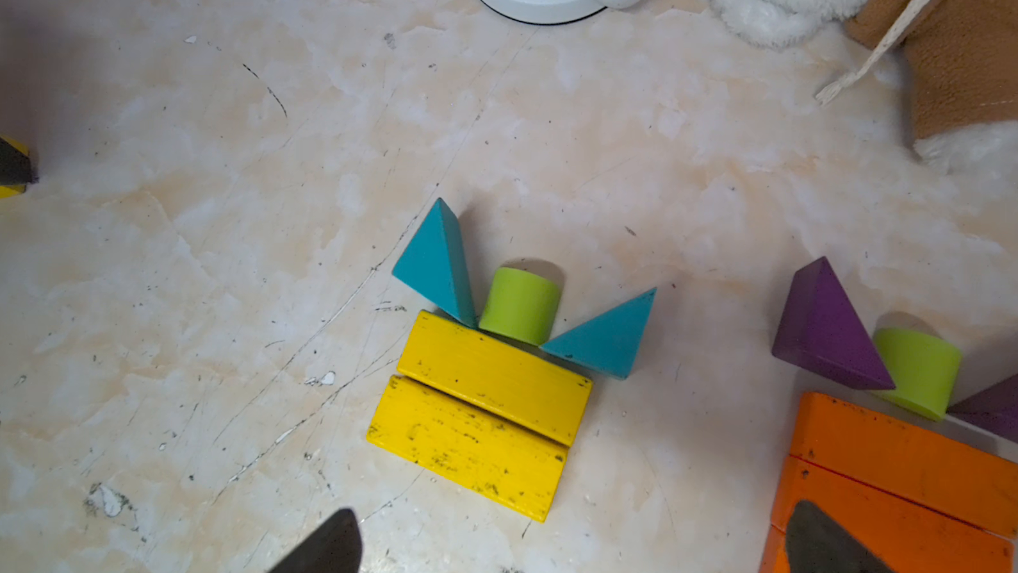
Starting at the yellow bar at pixel <477, 450> and applying the offset to the purple triangle at pixel <823, 340> twice, on which side of the purple triangle at pixel <823, 340> do you land, right or left? Right
To slide the purple triangle at pixel <823, 340> toward the yellow bar at pixel <477, 450>, which way should I push it, right or left, from the camera's view? Left
